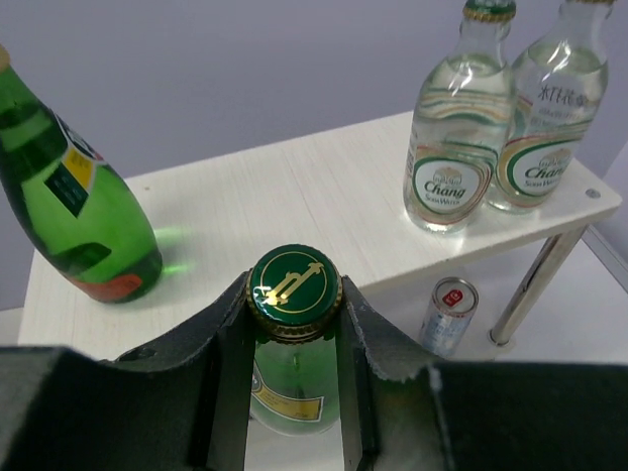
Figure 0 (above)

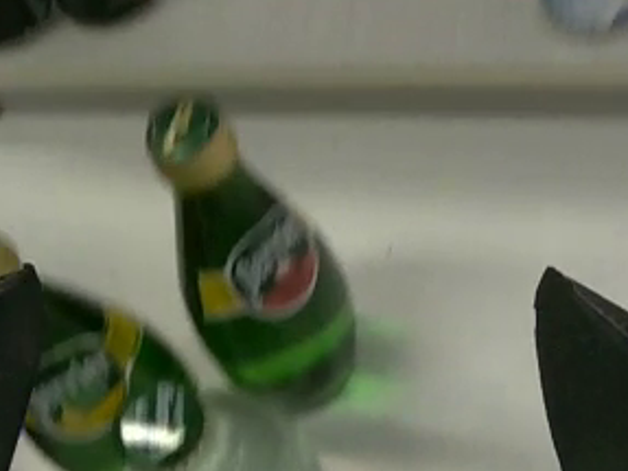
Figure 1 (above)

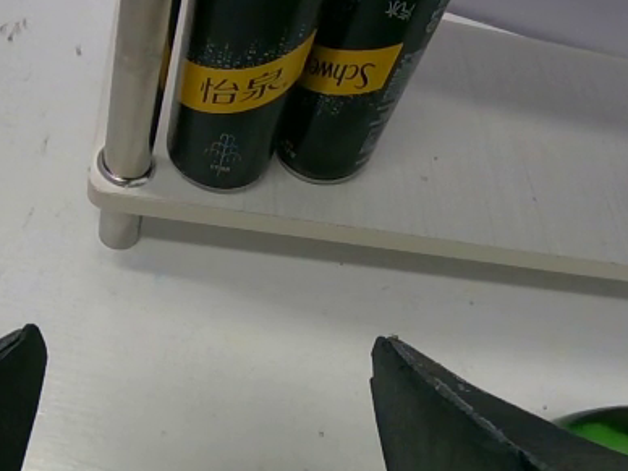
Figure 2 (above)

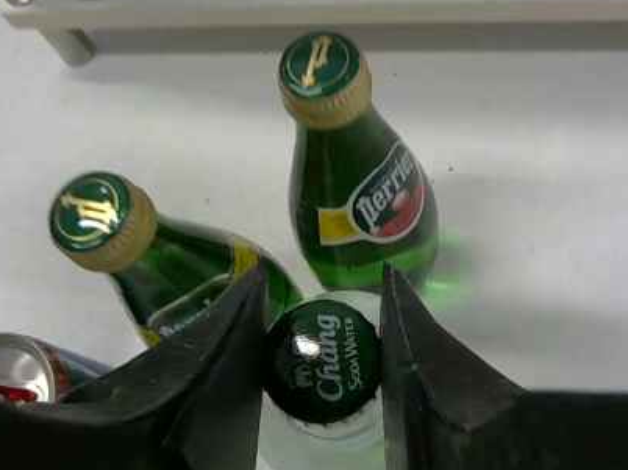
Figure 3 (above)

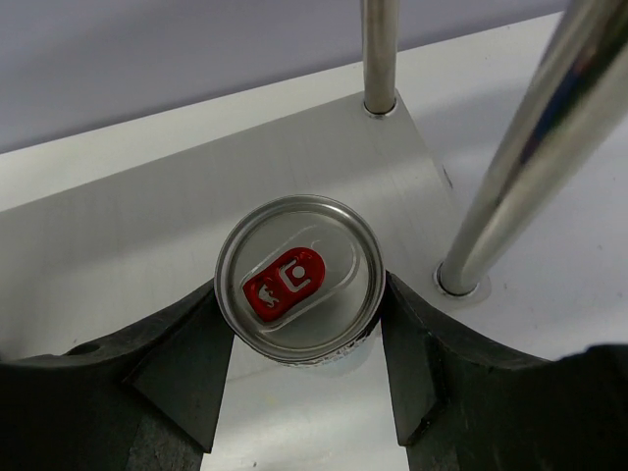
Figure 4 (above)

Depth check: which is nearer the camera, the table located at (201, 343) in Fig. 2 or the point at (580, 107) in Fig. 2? It looks like the table located at (201, 343) in Fig. 2 is nearer.
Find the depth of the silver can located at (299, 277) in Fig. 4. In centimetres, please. 12 centimeters from the camera.
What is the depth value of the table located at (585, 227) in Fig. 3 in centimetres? The table located at (585, 227) in Fig. 3 sits about 33 centimeters away.
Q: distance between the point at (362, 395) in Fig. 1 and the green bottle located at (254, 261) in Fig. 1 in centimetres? Approximately 13 centimeters.
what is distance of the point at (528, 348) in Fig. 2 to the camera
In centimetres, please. Maybe 43 centimeters.
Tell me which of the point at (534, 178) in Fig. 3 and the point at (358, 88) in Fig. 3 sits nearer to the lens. Should be the point at (358, 88) in Fig. 3.
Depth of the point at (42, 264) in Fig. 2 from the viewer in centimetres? Its depth is about 35 centimeters.
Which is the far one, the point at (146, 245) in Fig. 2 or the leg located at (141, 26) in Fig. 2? The point at (146, 245) in Fig. 2 lies farther out.
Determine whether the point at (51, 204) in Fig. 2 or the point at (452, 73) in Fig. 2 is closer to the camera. The point at (51, 204) in Fig. 2 is closer to the camera.
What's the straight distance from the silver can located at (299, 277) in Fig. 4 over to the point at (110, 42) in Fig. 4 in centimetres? It's about 36 centimeters.
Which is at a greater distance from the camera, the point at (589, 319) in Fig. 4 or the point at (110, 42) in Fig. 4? The point at (110, 42) in Fig. 4 is deeper.
